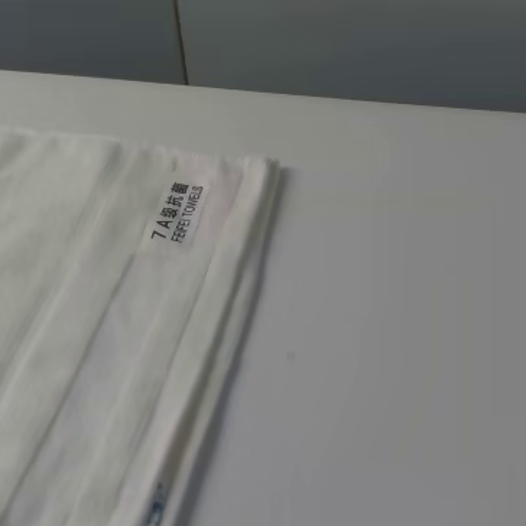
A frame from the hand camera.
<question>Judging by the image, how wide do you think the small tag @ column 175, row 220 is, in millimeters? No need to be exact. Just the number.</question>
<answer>27</answer>
